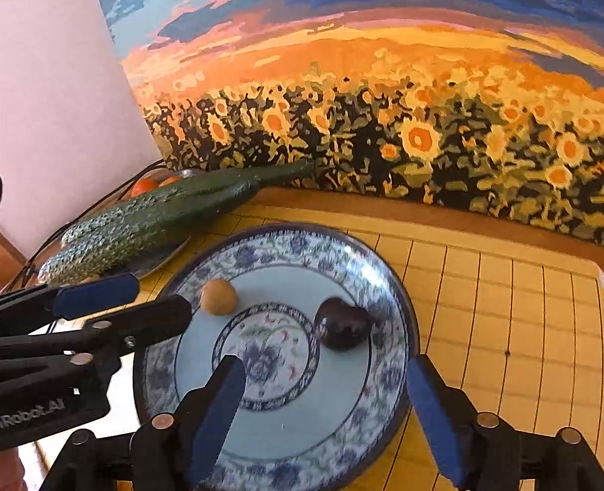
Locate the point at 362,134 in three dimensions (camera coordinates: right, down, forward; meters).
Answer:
(0.041, -0.080, 0.205)

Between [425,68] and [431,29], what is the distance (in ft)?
0.087

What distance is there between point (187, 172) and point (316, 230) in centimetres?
18.4

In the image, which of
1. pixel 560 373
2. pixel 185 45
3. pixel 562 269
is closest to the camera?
pixel 560 373

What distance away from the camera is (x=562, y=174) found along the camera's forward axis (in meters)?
0.144

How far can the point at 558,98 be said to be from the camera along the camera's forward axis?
0.115 metres

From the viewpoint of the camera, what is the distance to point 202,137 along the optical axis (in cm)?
27.3

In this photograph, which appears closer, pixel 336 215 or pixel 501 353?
pixel 501 353

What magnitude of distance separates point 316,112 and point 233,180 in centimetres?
7.7

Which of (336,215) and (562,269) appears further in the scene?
(336,215)

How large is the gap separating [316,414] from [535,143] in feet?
0.677

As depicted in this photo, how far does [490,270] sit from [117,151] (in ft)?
1.423

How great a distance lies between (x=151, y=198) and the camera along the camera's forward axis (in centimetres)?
23.6

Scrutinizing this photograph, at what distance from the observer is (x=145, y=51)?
215 millimetres

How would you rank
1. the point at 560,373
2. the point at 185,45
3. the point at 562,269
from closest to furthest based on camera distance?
the point at 560,373 < the point at 562,269 < the point at 185,45

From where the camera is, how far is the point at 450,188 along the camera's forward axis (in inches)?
7.88

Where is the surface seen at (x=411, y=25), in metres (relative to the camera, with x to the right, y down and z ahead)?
(0.057, -0.129, 0.134)

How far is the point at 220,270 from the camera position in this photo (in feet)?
0.697

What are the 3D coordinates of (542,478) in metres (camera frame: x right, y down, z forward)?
(0.061, 0.058, 0.042)

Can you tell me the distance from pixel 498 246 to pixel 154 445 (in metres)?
0.215

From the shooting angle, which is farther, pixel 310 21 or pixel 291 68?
pixel 291 68

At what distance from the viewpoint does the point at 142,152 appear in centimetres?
35.9

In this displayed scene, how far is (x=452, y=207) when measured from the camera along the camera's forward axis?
21.1cm
